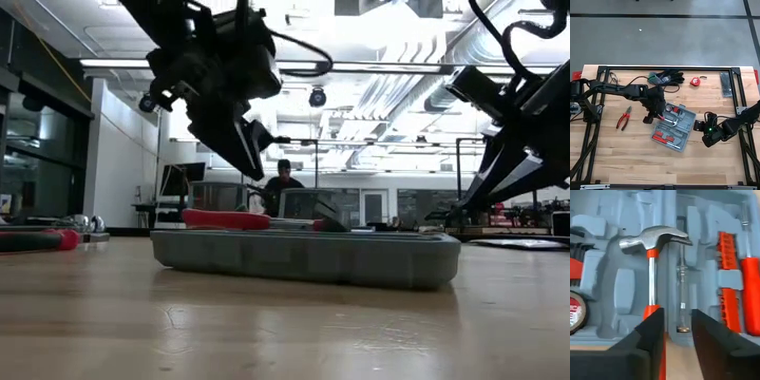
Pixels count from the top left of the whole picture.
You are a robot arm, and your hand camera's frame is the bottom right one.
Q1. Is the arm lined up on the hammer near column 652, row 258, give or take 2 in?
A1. Yes.

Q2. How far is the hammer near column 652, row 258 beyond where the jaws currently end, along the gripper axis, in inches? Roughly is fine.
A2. 3

